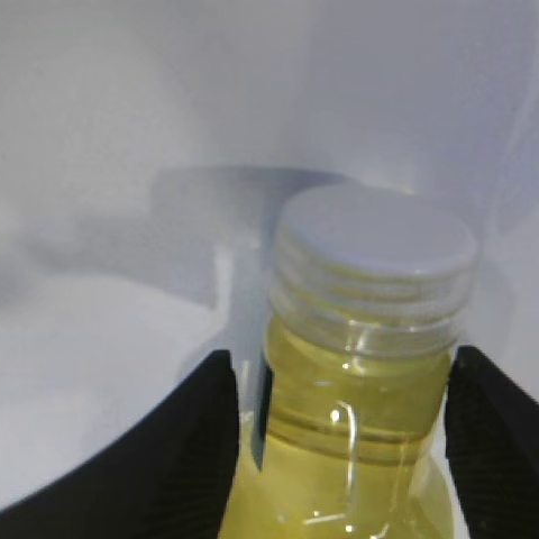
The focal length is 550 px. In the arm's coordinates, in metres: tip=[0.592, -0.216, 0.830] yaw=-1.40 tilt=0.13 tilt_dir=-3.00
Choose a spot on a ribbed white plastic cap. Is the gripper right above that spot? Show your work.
Ribbed white plastic cap: at (373, 264)
Spot straight below the gripper: (339, 364)
Error right in the picture: about 0.009 m
Error up in the picture: about 0.009 m
Picture right, in the arm's axes = (cos(yaw), sin(yaw)) = (cos(-1.40), sin(-1.40)) = (0.170, -0.985)
Picture up, in the arm's axes = (-sin(yaw), cos(yaw)) = (0.985, 0.170)
Move = error right * picture right + error up * picture up = 0.009 * (0.170, -0.985) + 0.009 * (0.985, 0.170) = (0.010, -0.007) m
Target = tip + move = (0.592, -0.216) + (0.010, -0.007) = (0.602, -0.223) m
Distance to move = sqrt(0.010^2 + (-0.007)^2) = 0.012 m
Lined up (within 0.02 m)? 0.012 < 0.02, so yes
